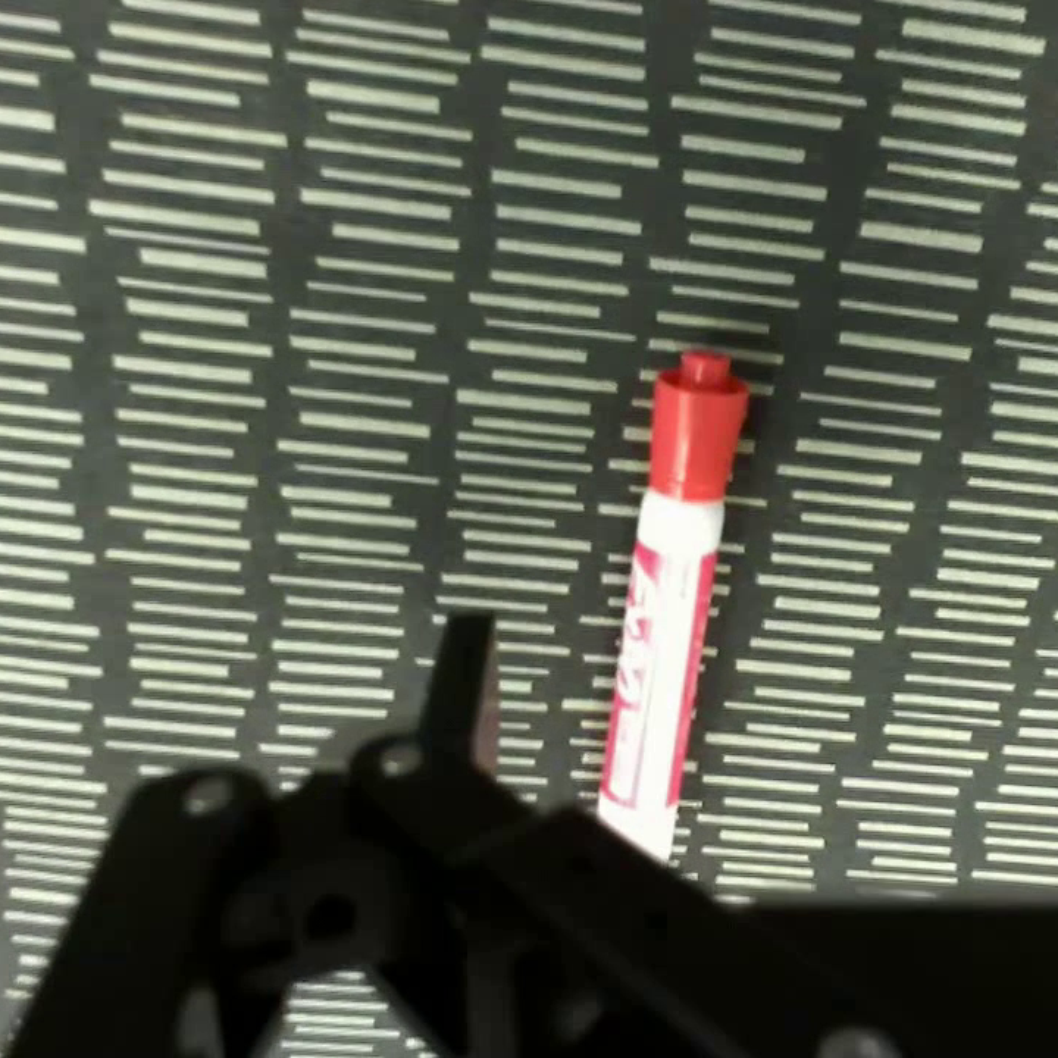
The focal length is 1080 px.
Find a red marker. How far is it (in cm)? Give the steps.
Pixel: (700, 398)
Endpoints: (626, 596), (708, 610)
Apparent size = sqrt((708 - 626)**2 + (610 - 596)**2) = 83 px
True size ~ 1.7 cm
Depth = focal length * true size / apparent size = 1080 * 1.7 / 83 = 22.1 cm
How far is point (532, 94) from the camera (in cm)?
19.7
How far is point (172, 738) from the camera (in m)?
0.256
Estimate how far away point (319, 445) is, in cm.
22.5
